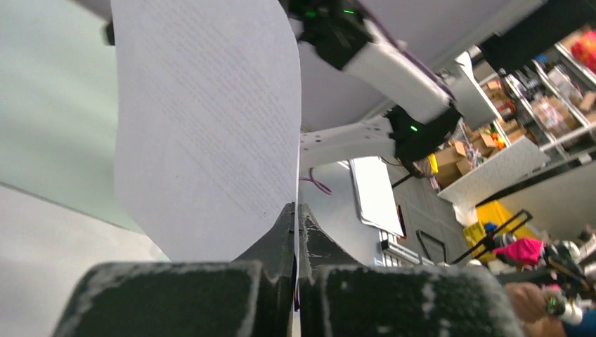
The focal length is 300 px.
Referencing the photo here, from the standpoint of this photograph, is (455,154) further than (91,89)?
Yes

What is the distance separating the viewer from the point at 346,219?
2.728ft

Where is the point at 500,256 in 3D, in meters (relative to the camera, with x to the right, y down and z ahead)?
(1.362, 0.597, 2.035)

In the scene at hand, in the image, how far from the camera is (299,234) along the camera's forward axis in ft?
0.331

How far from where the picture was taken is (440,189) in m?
3.666

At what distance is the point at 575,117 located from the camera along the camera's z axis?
3.286m

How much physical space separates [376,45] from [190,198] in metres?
0.298

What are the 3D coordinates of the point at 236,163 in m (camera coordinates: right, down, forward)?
(-0.031, -0.003, 0.149)

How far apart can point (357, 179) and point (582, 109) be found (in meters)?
3.780

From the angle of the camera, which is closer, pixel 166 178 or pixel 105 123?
pixel 166 178

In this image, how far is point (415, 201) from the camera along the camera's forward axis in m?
3.123

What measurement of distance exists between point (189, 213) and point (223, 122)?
2.35 inches

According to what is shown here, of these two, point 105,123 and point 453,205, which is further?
point 453,205

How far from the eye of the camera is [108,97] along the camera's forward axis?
0.544 m

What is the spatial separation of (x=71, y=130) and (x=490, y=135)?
432.4 centimetres

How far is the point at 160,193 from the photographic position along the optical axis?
0.569 feet

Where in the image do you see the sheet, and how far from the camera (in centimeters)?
[203, 126], 14.9 centimeters

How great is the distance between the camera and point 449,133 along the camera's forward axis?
479 mm
